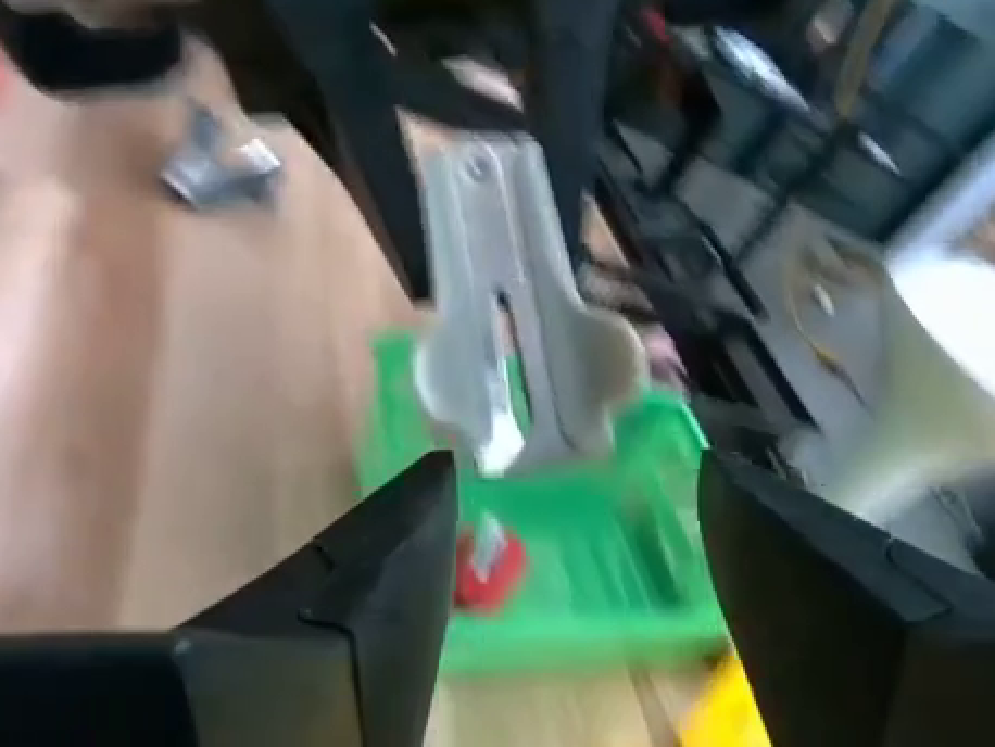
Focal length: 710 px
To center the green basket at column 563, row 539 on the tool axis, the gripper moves 0.2 inches right and 4.8 inches down.
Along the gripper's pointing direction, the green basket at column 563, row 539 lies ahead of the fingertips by 6.2 inches.
